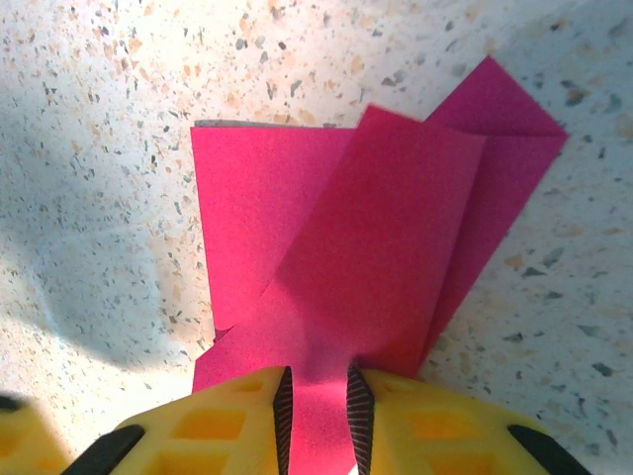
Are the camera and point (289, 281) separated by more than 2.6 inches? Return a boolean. True
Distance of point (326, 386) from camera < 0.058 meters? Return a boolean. False
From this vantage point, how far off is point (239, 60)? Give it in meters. 0.082 meters.
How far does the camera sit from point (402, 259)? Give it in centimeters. 7.4 centimeters.
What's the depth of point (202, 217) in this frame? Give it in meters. 0.099 meters.
